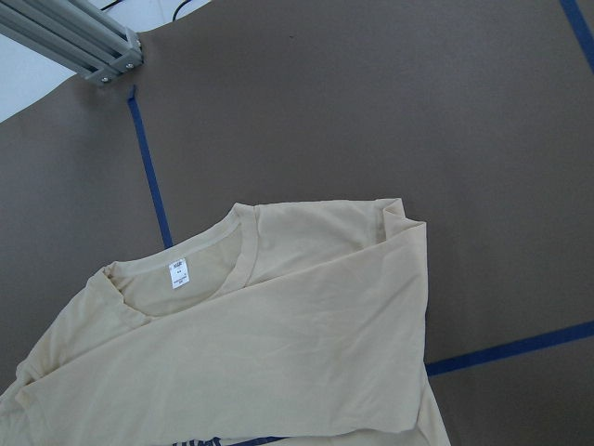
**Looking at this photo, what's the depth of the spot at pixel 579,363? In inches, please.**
12.1 inches

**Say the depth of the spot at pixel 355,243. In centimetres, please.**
36.6 centimetres

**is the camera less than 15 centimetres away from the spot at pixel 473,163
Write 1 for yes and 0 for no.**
0

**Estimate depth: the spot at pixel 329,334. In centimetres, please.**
36.5 centimetres

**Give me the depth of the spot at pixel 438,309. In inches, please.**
13.5 inches

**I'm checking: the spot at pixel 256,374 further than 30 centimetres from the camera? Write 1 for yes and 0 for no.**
1

